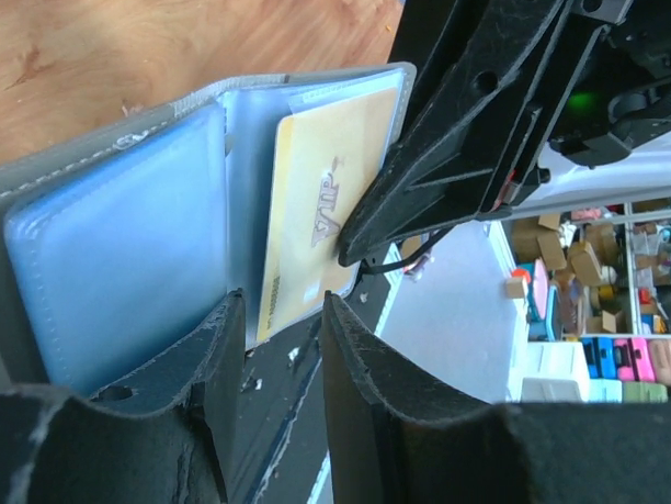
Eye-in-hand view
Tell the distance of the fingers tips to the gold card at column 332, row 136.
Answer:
5.3 centimeters
